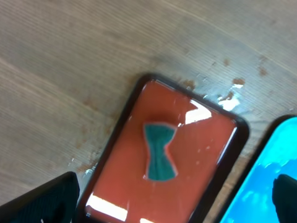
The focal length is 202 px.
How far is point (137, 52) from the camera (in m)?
0.324
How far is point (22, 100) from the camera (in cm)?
31.9
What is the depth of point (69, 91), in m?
0.323
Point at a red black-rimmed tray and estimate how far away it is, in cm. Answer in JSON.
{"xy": [163, 111], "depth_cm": 32.9}
